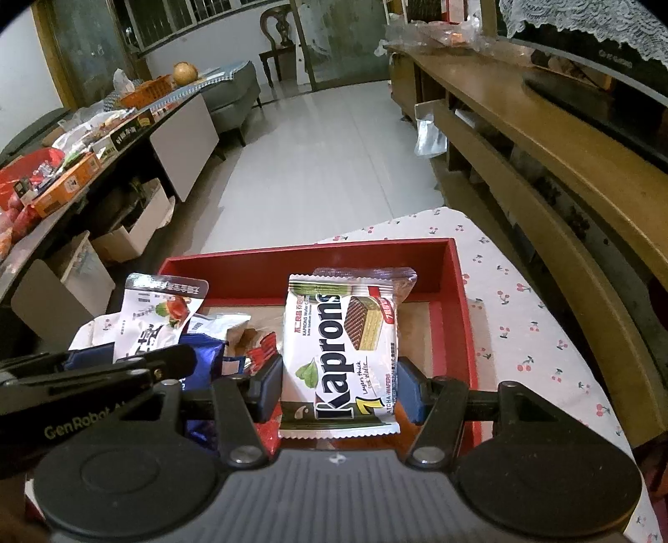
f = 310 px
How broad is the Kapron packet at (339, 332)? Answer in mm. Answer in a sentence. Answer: From the image, the width of the Kapron packet at (339, 332) is estimated at 52 millimeters.
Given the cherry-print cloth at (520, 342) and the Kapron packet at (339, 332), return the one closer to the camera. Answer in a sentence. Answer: In the depth comparison of the cherry-print cloth at (520, 342) and the Kapron packet at (339, 332), the closer one is the Kapron packet.
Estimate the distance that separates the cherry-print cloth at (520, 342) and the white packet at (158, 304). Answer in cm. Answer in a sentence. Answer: Going straight from the cherry-print cloth at (520, 342) to the white packet at (158, 304) covers 29.0 centimeters.
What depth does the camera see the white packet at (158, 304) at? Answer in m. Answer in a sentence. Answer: Relative to the camera, the white packet at (158, 304) sits at a depth of 0.175 meters.
